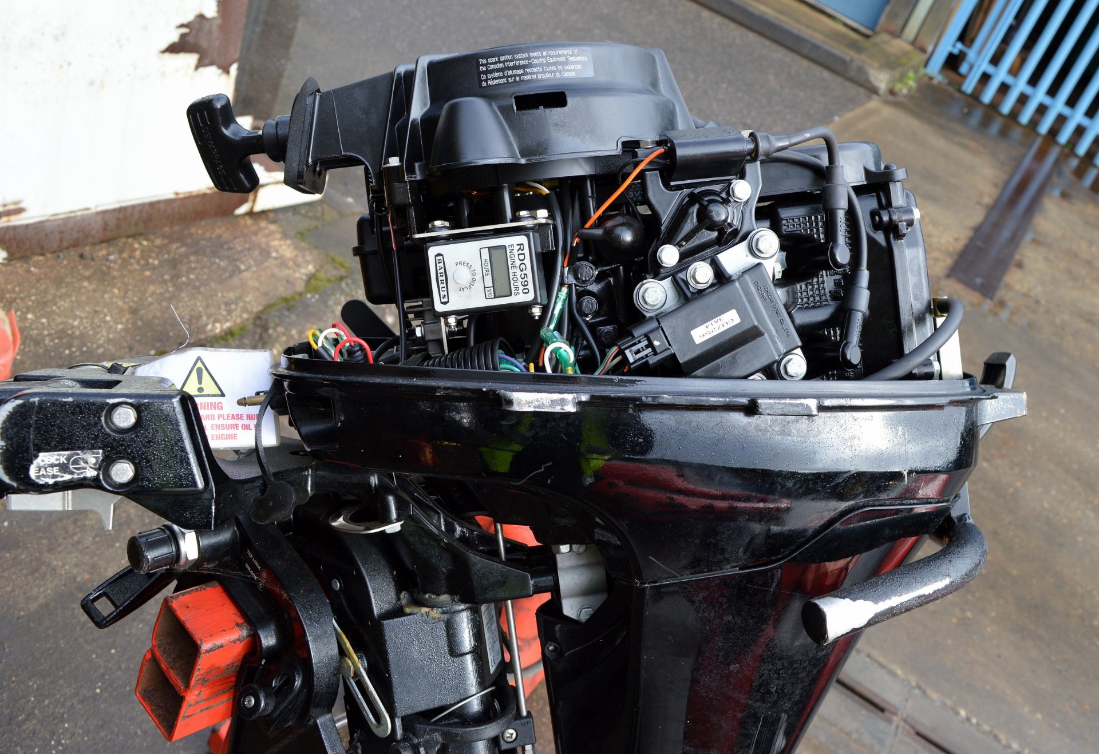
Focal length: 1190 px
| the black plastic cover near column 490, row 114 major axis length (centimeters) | 29.3 |
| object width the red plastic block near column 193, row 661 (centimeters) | 7.0 |
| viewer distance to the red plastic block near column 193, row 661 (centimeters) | 91.5 |
